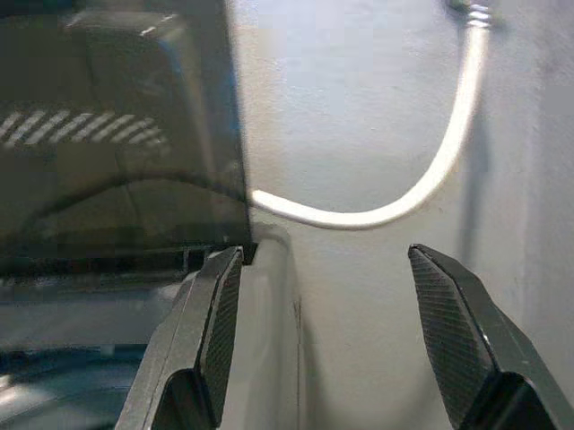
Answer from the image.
The camera sees the hose at column 396, row 210 at a depth of 35.5 cm.
A straight line from the point at column 363, row 133 to the hose at column 396, row 210 would be 18.2 cm long.
Measured point to point, the point at column 347, row 365 and the point at column 566, row 120 are 46.1 cm apart.
